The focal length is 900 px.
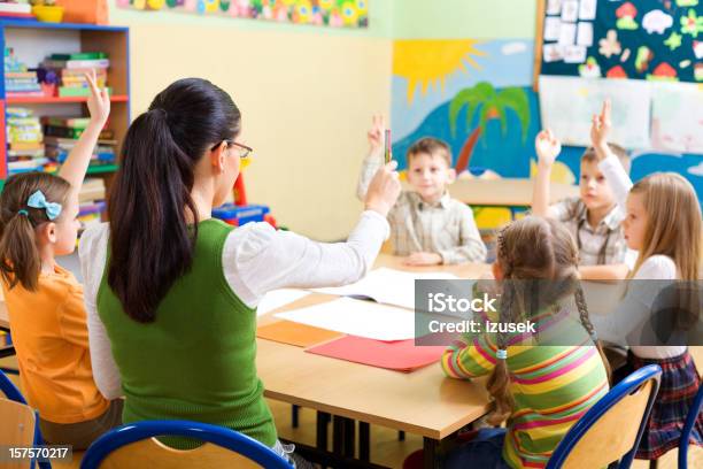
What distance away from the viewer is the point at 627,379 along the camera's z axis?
5.48ft

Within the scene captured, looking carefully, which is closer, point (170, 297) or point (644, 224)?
point (170, 297)

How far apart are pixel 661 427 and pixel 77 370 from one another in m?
1.44

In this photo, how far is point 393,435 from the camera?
321cm

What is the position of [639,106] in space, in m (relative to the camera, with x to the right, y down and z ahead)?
(1.69, -0.75, 5.28)

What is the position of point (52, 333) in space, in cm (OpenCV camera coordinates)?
(-67, 22, 202)

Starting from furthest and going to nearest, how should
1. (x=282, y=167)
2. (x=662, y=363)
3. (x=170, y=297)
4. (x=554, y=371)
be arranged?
1. (x=282, y=167)
2. (x=662, y=363)
3. (x=554, y=371)
4. (x=170, y=297)

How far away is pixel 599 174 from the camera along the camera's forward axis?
3.21 metres

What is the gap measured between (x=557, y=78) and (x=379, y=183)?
4.10 metres

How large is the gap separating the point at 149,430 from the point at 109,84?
3.12 m

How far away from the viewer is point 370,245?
5.38ft

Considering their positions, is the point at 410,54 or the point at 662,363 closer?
the point at 662,363

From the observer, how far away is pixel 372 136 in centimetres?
259

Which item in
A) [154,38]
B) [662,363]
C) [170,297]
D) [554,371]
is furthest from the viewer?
[154,38]

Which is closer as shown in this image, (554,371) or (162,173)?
(162,173)

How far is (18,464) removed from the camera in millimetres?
1454

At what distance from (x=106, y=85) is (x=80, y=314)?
2.40 metres

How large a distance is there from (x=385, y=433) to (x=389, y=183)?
5.63 ft

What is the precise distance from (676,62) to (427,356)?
12.3 feet

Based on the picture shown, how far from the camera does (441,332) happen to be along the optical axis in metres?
2.26

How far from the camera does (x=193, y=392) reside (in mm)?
1538

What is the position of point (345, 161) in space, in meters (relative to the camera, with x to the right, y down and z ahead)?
(-0.04, -0.49, 5.98)

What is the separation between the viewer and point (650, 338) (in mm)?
2369
